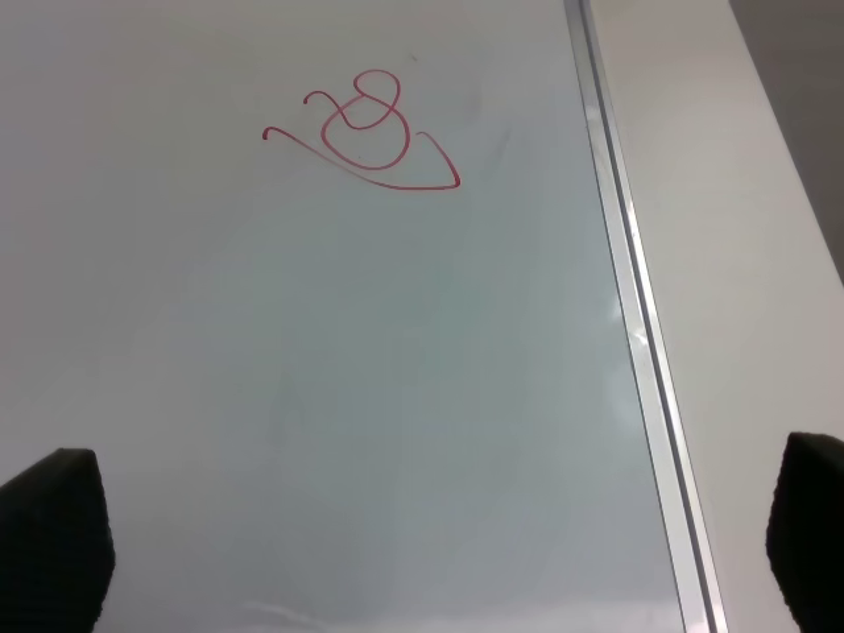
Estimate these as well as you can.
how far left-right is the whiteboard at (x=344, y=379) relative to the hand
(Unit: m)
left: 0.039 meters
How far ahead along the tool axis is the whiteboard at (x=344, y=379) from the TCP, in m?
0.311 meters
